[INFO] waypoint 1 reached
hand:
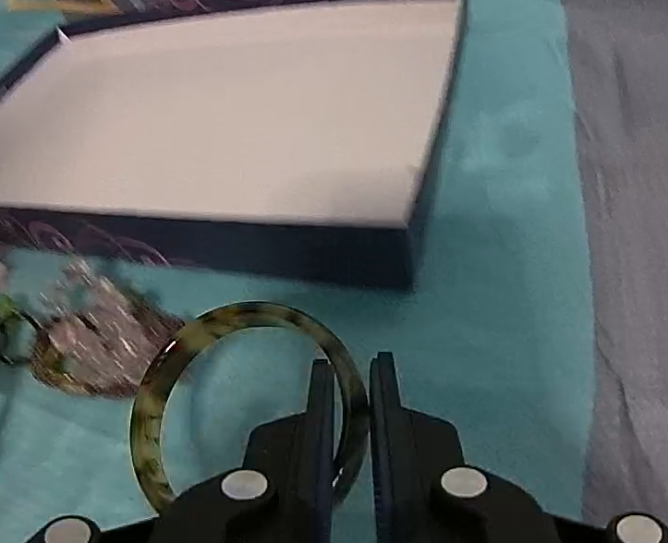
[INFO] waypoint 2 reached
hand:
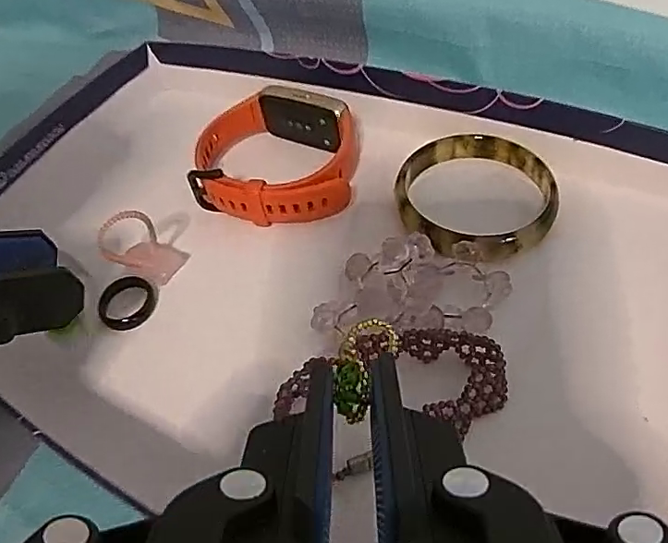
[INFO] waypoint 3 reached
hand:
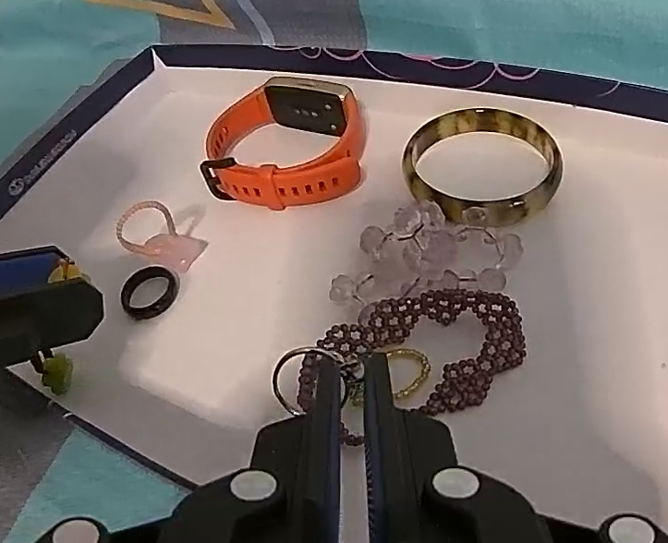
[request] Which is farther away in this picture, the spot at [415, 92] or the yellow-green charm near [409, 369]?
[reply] The spot at [415, 92]
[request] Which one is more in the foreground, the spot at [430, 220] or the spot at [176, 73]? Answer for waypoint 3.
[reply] The spot at [430, 220]
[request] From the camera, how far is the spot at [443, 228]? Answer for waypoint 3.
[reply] 19.1 cm
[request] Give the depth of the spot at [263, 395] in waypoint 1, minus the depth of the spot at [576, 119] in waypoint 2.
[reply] -2.6 cm
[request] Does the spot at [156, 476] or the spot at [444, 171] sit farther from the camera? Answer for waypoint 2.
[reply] The spot at [444, 171]
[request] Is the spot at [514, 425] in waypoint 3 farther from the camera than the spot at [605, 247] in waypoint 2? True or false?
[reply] False
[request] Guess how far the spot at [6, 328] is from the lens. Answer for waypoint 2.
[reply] 12.8 cm
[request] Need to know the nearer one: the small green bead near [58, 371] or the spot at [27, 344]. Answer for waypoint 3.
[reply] The spot at [27, 344]
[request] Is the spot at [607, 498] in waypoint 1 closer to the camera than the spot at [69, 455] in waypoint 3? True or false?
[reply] True
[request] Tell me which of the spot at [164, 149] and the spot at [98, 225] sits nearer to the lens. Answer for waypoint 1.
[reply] The spot at [98, 225]
